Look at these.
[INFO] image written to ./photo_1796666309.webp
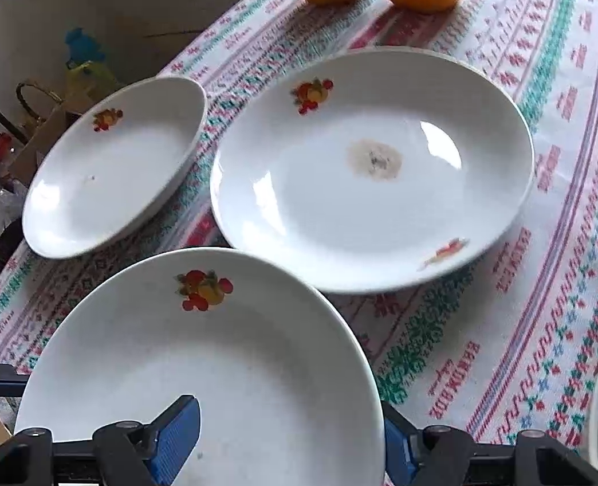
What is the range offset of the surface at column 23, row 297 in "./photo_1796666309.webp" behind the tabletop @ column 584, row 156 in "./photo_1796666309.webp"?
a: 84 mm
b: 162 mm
a: 84 mm
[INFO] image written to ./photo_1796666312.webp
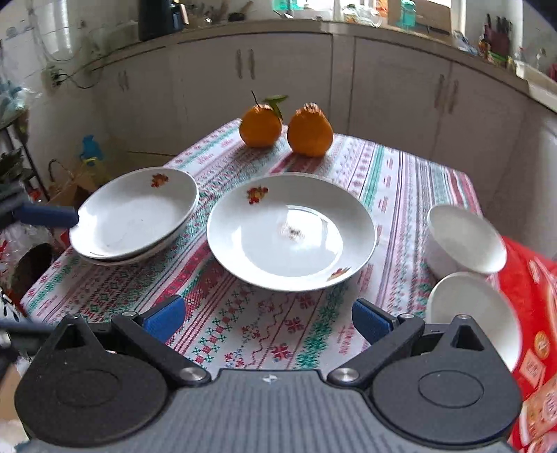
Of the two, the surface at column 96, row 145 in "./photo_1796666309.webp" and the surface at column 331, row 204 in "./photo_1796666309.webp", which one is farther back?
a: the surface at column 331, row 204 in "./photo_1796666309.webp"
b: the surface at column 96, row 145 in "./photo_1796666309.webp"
b: the surface at column 96, row 145 in "./photo_1796666309.webp"
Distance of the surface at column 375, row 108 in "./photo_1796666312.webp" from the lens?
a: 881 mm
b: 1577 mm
a: 881 mm
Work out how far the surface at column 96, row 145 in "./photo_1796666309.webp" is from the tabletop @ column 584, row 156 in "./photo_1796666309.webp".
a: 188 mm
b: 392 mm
b: 392 mm
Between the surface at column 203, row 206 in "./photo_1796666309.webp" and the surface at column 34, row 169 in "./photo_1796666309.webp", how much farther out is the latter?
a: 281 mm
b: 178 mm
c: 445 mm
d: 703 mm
d: 703 mm
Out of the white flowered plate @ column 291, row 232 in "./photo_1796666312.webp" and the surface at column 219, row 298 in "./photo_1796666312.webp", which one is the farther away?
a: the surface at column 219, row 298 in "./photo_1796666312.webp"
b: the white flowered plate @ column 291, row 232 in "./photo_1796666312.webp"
b: the white flowered plate @ column 291, row 232 in "./photo_1796666312.webp"
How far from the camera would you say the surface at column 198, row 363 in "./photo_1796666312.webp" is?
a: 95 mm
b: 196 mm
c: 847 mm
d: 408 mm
b: 196 mm
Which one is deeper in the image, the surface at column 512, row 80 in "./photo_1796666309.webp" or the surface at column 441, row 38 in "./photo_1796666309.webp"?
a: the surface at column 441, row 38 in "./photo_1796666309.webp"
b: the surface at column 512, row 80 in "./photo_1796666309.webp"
a: the surface at column 441, row 38 in "./photo_1796666309.webp"
